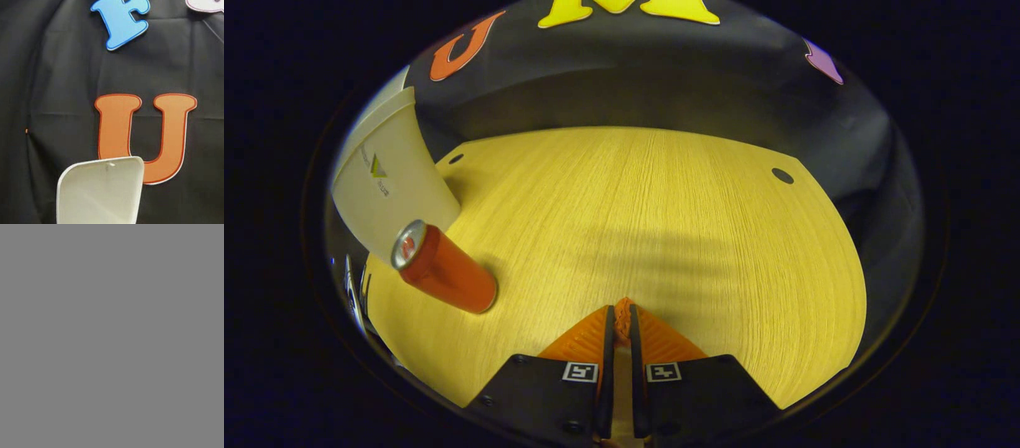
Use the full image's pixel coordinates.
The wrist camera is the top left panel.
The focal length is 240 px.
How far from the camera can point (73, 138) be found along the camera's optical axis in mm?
727

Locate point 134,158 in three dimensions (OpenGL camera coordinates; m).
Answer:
(0.037, -0.089, -0.379)

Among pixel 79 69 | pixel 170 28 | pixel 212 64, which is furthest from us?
pixel 79 69

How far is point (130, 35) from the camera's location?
0.730m

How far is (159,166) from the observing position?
60.4 cm

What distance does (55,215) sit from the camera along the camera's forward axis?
71.9 cm

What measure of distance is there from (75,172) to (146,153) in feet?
1.219

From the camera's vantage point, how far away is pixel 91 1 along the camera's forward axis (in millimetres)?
845

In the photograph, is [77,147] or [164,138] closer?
[164,138]

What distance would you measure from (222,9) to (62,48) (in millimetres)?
560

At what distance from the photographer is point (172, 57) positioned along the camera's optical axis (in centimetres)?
65.3

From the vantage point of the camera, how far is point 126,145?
2.160 ft

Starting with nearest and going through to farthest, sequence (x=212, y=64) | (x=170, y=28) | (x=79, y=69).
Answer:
(x=212, y=64)
(x=170, y=28)
(x=79, y=69)

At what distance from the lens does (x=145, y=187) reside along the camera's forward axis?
0.614 m

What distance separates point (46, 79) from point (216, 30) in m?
0.578

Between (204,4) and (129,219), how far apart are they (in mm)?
735

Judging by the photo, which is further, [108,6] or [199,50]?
[108,6]

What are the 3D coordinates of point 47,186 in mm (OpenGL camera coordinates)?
(-235, -270, -738)

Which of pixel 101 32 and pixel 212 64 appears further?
pixel 101 32

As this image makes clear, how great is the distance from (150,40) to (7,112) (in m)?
0.517

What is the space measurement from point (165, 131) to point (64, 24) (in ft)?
2.034

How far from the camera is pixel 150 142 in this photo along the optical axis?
0.629m

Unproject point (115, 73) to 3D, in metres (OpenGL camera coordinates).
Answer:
(0.007, 0.137, -0.725)
